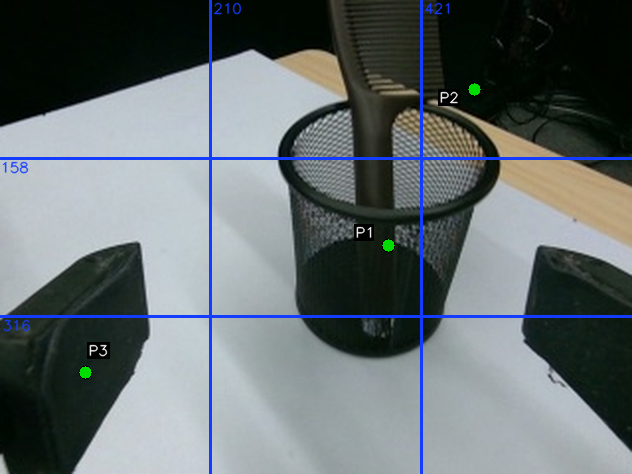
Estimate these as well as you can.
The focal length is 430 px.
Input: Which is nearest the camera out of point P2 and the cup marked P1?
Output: the cup marked P1
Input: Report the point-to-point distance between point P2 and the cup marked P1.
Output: 158.0 cm
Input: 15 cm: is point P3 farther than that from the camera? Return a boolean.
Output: false
